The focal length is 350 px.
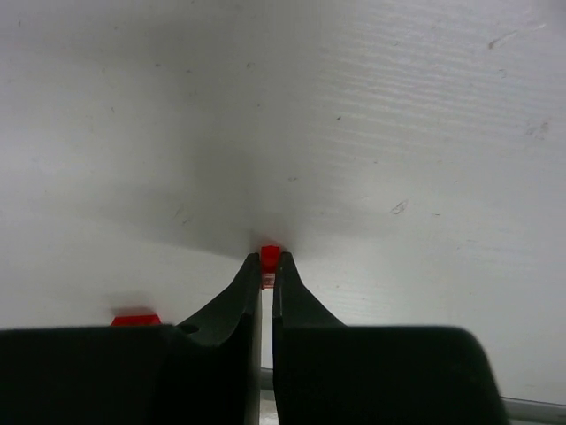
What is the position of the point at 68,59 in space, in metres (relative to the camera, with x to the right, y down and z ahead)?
(-0.069, -0.049, 0.110)

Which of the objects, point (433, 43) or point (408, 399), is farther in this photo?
point (433, 43)

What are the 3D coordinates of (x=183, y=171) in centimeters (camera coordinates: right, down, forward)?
(-3.8, -1.6, 13.1)

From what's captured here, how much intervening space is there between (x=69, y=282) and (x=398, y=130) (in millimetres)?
161

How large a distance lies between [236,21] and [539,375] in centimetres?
23.5

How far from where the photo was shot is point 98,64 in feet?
0.362

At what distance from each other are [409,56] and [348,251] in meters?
0.078

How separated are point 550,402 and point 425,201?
17.5 centimetres

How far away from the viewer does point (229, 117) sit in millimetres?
119

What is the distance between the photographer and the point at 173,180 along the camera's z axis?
0.436ft

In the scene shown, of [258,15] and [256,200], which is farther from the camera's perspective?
[256,200]

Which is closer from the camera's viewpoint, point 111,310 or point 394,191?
point 394,191

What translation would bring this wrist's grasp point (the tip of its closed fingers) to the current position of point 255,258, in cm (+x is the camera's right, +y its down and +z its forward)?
(-0.6, -0.3, -1.4)

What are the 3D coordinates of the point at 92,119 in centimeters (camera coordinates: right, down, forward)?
(-6.7, -3.3, 12.1)

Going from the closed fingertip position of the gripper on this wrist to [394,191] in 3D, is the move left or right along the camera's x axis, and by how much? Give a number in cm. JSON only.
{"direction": "right", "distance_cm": 4.7}

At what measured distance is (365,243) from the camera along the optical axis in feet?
0.481

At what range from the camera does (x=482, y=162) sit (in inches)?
4.89

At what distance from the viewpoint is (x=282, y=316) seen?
3.19 inches

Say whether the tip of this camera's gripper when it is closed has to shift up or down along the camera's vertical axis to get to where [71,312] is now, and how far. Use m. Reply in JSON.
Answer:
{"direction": "down", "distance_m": 0.031}

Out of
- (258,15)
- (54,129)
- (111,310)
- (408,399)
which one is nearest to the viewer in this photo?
(408,399)

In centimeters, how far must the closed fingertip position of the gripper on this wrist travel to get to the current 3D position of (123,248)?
6.6

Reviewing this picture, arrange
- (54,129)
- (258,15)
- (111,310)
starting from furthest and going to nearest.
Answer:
(111,310)
(54,129)
(258,15)

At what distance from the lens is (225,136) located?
0.122m

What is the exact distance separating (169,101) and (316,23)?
0.174ft

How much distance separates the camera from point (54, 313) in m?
0.180

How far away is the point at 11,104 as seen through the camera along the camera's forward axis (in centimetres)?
11.9

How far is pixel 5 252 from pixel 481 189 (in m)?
0.204
